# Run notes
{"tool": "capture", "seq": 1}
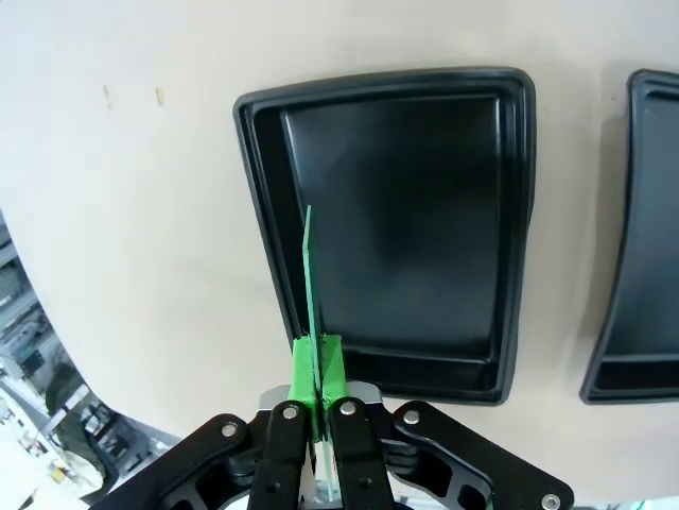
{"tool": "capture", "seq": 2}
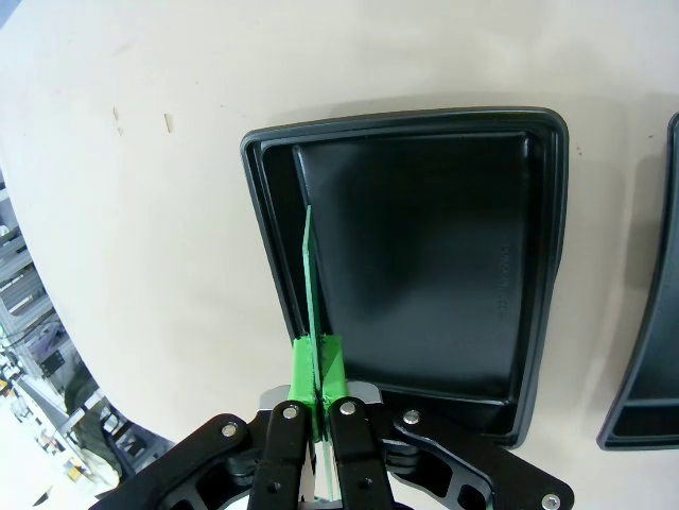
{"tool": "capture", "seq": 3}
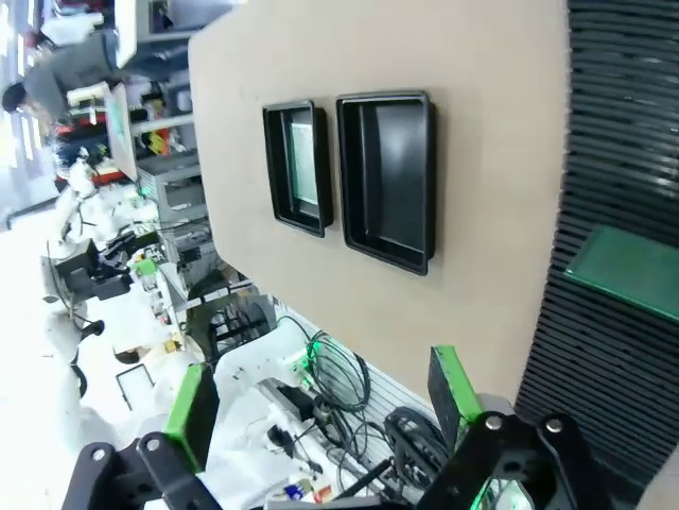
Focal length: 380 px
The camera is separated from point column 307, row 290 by 68.1 cm.
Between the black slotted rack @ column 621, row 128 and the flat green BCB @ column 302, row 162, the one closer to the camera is the black slotted rack.
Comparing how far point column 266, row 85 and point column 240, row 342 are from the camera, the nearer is point column 266, row 85.
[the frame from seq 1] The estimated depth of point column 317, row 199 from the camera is 21.6 cm.
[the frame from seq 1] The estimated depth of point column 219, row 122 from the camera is 21.4 cm.
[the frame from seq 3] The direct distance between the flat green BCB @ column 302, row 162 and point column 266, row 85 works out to 15.7 cm.
